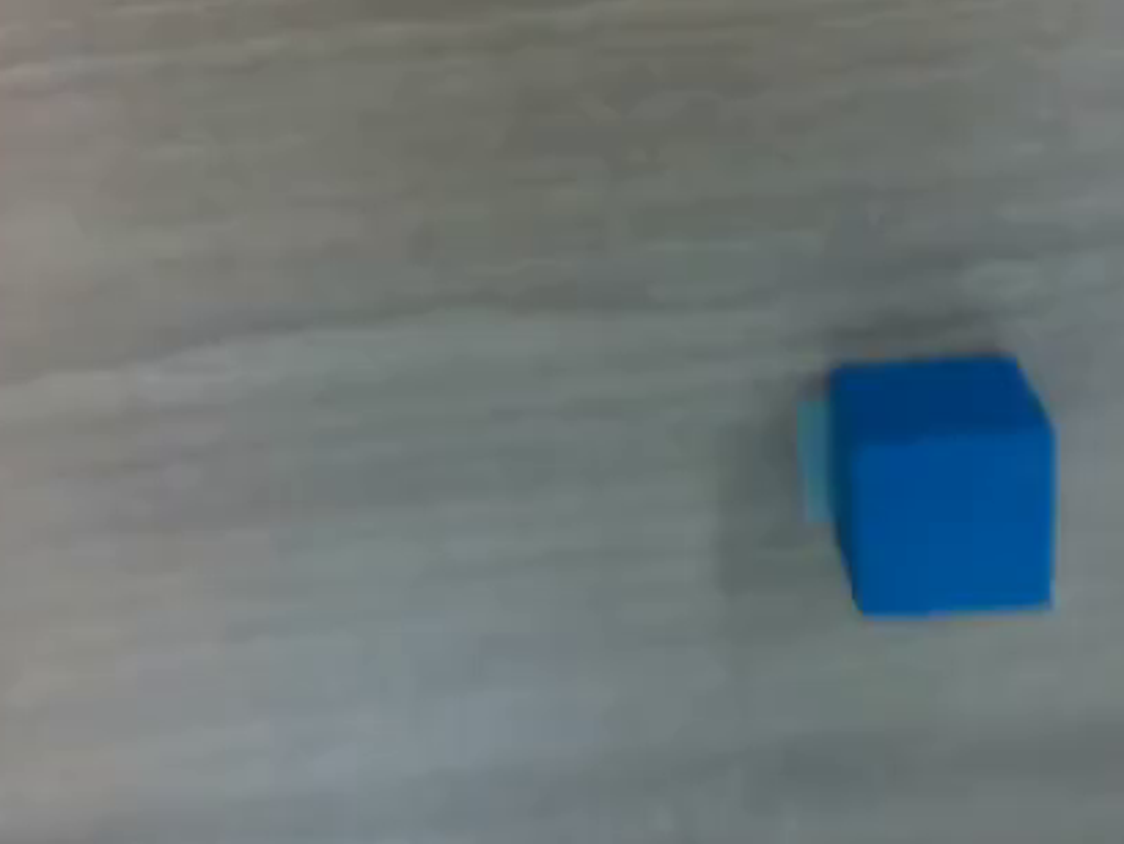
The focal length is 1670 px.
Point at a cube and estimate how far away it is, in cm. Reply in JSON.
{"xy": [941, 443], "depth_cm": 20.9}
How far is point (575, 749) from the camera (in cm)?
25.7
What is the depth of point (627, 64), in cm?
21.4
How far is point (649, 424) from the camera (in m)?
0.234
